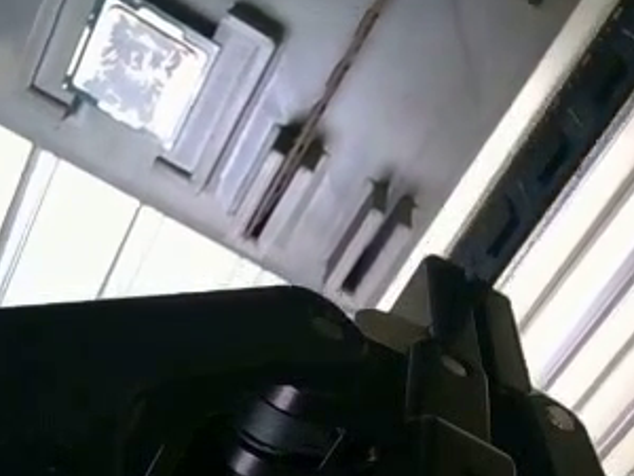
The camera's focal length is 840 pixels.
Question: Of the two, the spot at pixel (597, 422) and the ram located at (613, 64), which is closest to the camera?
[a] the spot at pixel (597, 422)
[b] the ram located at (613, 64)
Answer: [b] the ram located at (613, 64)

Question: Range to the spot at pixel (567, 231)?
[a] 0.457 m
[b] 0.291 m
Answer: [b] 0.291 m

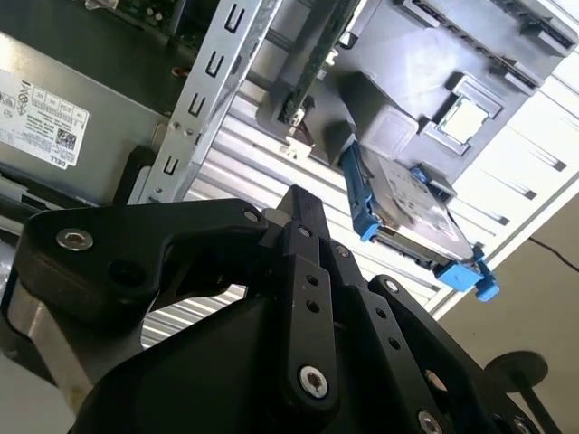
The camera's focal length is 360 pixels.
Question: Of the two, the spot at pixel (119, 315) and the slatted table located at (560, 99), which is closest to the camera?
[a] the slatted table located at (560, 99)
[b] the spot at pixel (119, 315)
Answer: [b] the spot at pixel (119, 315)

Question: Range to the spot at pixel (449, 341)?
[a] 0.065 m
[b] 0.044 m
[c] 0.097 m
Answer: [c] 0.097 m

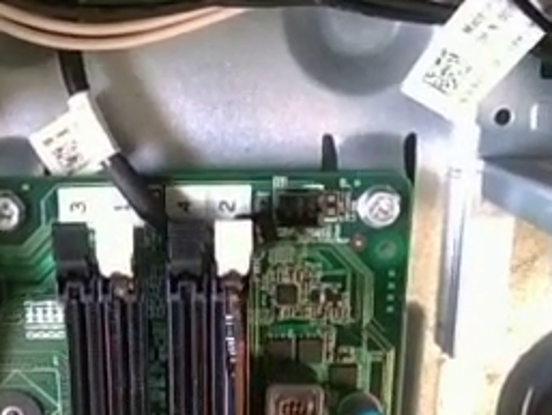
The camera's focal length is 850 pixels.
Question: Of the two, the spot at pixel (480, 22) and the spot at pixel (153, 196), which is closest to the camera?
[a] the spot at pixel (480, 22)
[b] the spot at pixel (153, 196)
Answer: [a] the spot at pixel (480, 22)

Question: Range to the spot at pixel (426, 231)?
[a] 0.179 m
[b] 0.082 m
Answer: [a] 0.179 m

